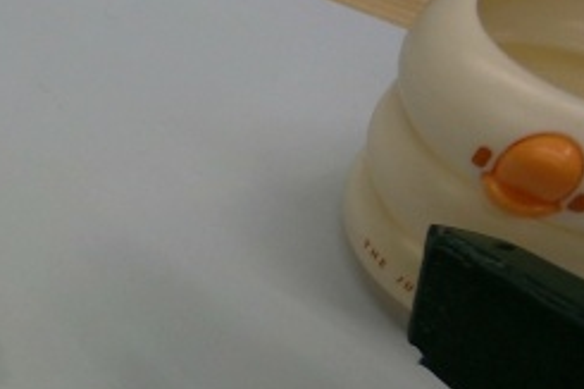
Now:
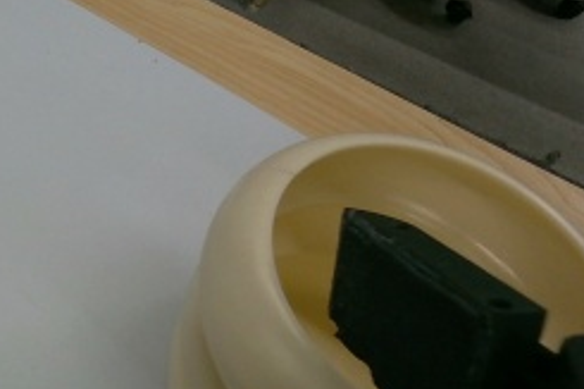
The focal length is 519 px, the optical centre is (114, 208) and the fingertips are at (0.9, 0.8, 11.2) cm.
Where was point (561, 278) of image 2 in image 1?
out of view
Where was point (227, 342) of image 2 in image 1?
[438, 115]
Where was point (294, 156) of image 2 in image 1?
out of view
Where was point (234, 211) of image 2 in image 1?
[426, 28]
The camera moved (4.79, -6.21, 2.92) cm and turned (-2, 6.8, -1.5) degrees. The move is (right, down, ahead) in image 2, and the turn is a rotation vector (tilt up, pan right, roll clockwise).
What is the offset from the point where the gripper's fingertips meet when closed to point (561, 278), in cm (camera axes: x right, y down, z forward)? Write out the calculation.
Same point in image 1: out of view, so can't triangulate
Depth by eye ~ 15.5 cm
Right of the camera ~ 13.5 cm
Down from the camera ~ 2.1 cm
Offset = (right, down, depth) - fingertips = (13.5, 2.1, 15.5) - (0.9, 0.8, 11.2) = (12.6, 1.3, 4.3) cm
Would the fingertips close on that exact spot? no
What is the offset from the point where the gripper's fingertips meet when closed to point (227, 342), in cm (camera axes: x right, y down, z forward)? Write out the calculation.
Same point in image 1: (438, 115)
Lens distortion: small
Without the rotation = (438, 115) rotated by (2, -6.8, 1.5) degrees = (362, 110)
Parallax in y = 110 - 342 = -232 px
Pixels from centre = 110 - 208 = -98 px
Depth = (focal length * move down - pixels from centre * move ahead) / parallax = (519 * (-6.21) - (-98) * 2.92) / (-232) = (-3222.99 - (-286.16)) / (-232) = -2936.83 / (-232) = 12.7 cm
Right of the camera = (x - centre x) * depth / focal length = (227 - 114) * 12.7 / 519 = 2.8 cm
Down from the camera = (y - centre y) * depth / focal length = (342 - 208) * 12.7 / 519 = 3.3 cm
Offset = (right, down, depth) - fingertips = (2.8, 3.3, 12.7) - (0.9, 0.8, 11.2) = (1.9, 2.5, 1.5) cm
Would the fingertips close on that exact spot? no
